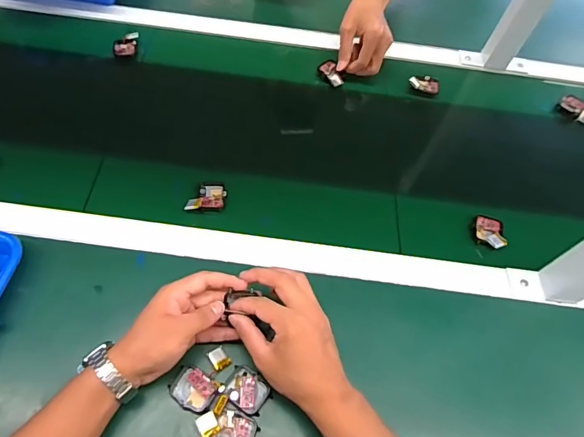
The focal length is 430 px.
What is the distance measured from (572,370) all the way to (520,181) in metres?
0.468

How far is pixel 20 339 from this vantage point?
45.4 cm

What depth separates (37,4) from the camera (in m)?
0.744

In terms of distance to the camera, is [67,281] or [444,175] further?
[444,175]

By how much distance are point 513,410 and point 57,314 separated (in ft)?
1.700

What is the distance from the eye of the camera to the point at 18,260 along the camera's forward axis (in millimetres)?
455

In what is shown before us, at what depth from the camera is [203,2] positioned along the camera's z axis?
77.3 centimetres

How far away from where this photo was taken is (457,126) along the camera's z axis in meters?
0.940

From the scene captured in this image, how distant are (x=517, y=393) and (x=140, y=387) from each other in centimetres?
39.8

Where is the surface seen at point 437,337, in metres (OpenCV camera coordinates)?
(0.160, 0.133, 0.493)

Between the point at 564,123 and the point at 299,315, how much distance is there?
62.5cm

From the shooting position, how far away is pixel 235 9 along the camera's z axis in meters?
0.806

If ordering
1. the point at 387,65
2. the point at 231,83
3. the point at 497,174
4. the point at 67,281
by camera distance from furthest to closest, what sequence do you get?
the point at 231,83
the point at 497,174
the point at 387,65
the point at 67,281

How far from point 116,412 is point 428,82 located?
2.154 feet

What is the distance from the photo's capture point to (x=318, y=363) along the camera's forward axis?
38.8cm

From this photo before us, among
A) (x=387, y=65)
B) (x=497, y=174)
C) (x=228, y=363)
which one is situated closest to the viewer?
(x=228, y=363)

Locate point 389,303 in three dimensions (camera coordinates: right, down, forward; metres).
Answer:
(0.110, 0.097, 0.499)

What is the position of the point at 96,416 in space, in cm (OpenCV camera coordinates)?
(-17.4, 17.6, 36.8)

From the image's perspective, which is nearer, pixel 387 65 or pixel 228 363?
pixel 228 363

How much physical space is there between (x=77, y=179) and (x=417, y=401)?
0.535 meters

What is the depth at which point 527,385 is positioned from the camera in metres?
0.483

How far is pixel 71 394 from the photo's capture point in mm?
361
